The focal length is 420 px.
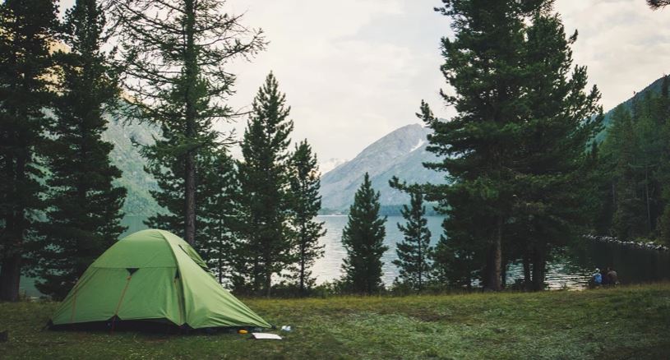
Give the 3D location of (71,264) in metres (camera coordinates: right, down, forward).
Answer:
(-15.09, 4.82, 24.19)

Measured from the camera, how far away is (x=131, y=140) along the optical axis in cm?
1473

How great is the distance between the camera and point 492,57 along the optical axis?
1892cm

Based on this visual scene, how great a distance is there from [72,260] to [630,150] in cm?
7972

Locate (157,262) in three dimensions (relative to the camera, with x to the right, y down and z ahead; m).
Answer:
(-4.52, 2.10, 10.77)

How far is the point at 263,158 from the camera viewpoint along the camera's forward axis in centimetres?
3369

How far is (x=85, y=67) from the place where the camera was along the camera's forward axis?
875 inches

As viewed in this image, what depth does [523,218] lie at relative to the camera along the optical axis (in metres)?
21.6

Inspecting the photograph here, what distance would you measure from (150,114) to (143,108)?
0.31m

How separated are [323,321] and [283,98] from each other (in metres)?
24.9

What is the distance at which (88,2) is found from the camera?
18.4m

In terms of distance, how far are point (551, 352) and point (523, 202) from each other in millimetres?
11472

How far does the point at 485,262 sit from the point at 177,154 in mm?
19245

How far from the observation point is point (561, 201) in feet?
69.5

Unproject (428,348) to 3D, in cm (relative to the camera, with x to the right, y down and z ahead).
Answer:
(202, 363, 910)

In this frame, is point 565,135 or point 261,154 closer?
point 565,135

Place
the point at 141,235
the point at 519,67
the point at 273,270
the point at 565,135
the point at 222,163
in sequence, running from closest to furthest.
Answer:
the point at 141,235, the point at 222,163, the point at 519,67, the point at 565,135, the point at 273,270

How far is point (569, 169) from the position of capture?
2141 centimetres

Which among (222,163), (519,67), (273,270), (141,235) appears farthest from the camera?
(273,270)

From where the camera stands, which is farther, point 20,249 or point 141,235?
point 20,249

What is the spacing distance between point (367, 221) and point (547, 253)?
766 inches

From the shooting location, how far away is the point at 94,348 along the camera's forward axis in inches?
347

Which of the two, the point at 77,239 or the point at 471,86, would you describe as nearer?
the point at 471,86
